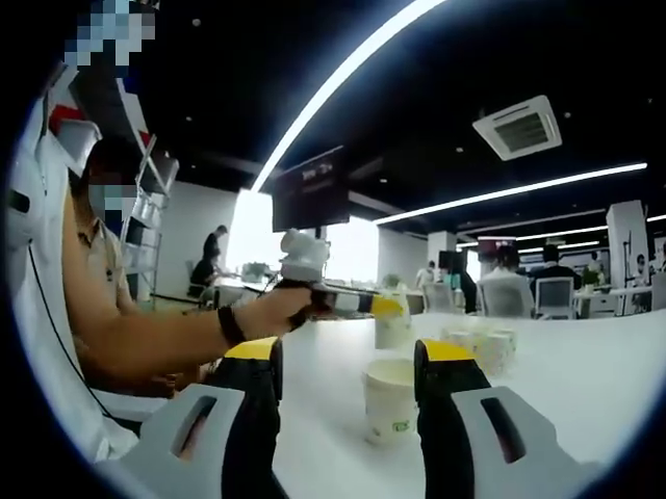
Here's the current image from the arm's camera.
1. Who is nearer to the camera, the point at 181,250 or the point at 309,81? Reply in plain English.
The point at 309,81, it seems.
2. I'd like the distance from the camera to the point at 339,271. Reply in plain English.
About 5.54 m from the camera.
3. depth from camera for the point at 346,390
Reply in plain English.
I'd estimate 0.30 m.
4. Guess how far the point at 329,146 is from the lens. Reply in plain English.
About 3.15 m.
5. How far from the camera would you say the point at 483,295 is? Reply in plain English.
Looks like 1.42 m.
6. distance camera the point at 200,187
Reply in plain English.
Around 4.10 m.
